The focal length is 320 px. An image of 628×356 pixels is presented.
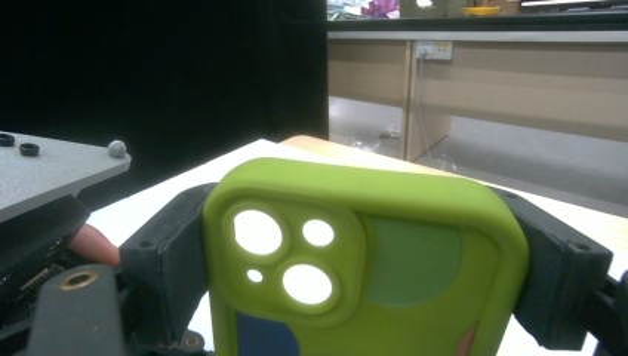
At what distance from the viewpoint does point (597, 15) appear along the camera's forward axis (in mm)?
808

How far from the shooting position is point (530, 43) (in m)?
1.28

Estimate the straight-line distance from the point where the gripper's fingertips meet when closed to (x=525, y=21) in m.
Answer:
1.07

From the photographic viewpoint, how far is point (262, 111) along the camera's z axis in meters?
1.59

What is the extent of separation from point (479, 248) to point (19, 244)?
123mm

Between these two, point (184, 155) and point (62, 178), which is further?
point (184, 155)

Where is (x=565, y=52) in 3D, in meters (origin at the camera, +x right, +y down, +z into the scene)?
(0.963, -0.481, 1.226)

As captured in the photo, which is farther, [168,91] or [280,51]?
[280,51]

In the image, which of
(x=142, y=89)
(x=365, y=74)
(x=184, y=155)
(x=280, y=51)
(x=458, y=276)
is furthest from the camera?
(x=365, y=74)

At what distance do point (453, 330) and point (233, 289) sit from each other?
0.06 meters

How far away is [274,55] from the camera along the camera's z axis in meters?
1.49

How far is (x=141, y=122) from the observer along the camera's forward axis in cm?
105.2

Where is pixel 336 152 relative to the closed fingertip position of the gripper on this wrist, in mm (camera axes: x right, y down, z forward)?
(32, -53, 462)

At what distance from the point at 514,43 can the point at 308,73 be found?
860mm

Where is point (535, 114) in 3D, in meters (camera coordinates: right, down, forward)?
(0.961, -0.274, 1.387)

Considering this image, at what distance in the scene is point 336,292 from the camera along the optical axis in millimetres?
79

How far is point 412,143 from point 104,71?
1.50 m

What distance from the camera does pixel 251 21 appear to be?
4.628ft

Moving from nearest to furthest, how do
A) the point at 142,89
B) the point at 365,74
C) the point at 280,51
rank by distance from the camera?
1. the point at 142,89
2. the point at 280,51
3. the point at 365,74

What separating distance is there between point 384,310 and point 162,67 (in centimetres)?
121.4

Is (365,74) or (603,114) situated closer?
(603,114)

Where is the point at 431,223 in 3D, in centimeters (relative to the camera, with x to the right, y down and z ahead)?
(2.7, 1.0, 7.4)

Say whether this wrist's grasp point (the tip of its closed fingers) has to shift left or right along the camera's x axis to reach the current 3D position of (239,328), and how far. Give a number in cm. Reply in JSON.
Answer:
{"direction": "left", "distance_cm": 2.9}

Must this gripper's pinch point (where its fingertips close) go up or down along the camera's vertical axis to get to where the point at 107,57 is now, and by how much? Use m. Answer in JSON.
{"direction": "up", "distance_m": 0.357}

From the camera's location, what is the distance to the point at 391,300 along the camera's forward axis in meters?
0.08

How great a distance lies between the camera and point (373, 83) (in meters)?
1.81

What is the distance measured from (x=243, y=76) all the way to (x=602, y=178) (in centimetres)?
181.7
